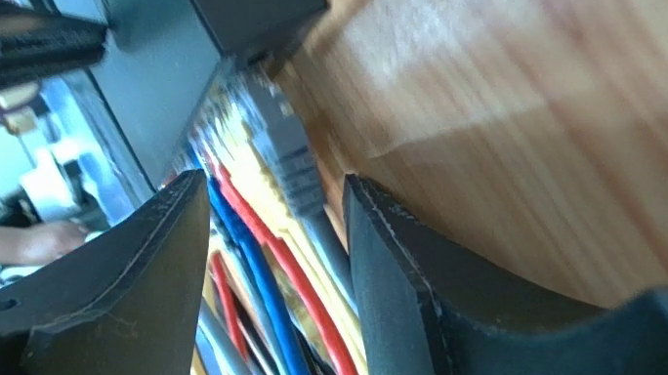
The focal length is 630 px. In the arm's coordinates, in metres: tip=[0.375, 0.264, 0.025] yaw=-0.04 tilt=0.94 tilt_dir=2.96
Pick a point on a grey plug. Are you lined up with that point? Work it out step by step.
Grey plug: pixel (284, 145)
Where the gripper would land if lowered vertically: (298, 176)
Offset right in the picture ≈ -0.003 m
Offset up in the picture ≈ 0.009 m
Picture right, in the arm's axes = (cos(yaw), sin(yaw)) = (cos(-0.04), sin(-0.04)) = (0.999, -0.040)
Picture up, in the arm's axes = (-sin(yaw), cos(yaw)) = (0.040, 0.999)
Move = offset right * picture right + offset up * picture up = -0.003 * (0.999, -0.040) + 0.009 * (0.040, 0.999) = (-0.003, 0.009) m
Target = tip + move = (0.375, 0.264) + (-0.003, 0.009) = (0.372, 0.273) m
Length of the move = sqrt((-0.003)^2 + 0.009^2) = 0.009 m
Lined up (within 0.02 m)? 0.009 < 0.02, so yes
